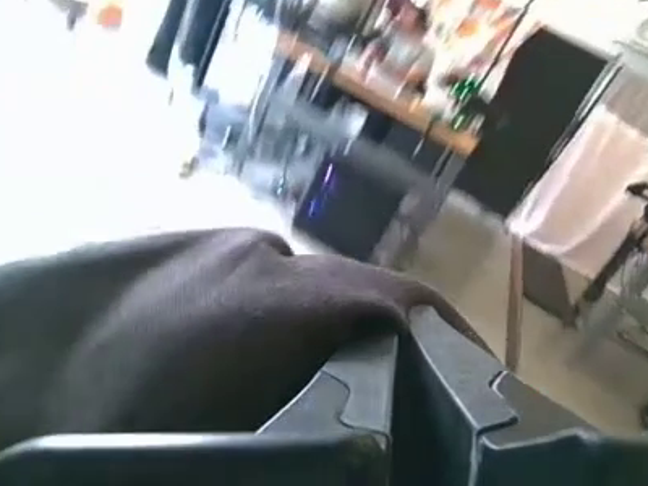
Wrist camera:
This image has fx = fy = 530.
The spot at (229, 13) lies at roughly 3.33 m from the camera.
The spot at (575, 339) appears at a camera distance of 3.72 m.
The picture puts the spot at (376, 396) at a depth of 0.07 m.
The depth at the spot at (125, 70) is 3.64 m.
The distance between the camera and the spot at (127, 23) comes out to 3.53 m.
Relative to the camera, the spot at (587, 368) sits at a depth of 3.37 m.
A straight line from the spot at (575, 339) to the spot at (224, 88) would be 3.01 m long.
The distance of the spot at (587, 368) from the spot at (376, 396) is about 3.81 m.
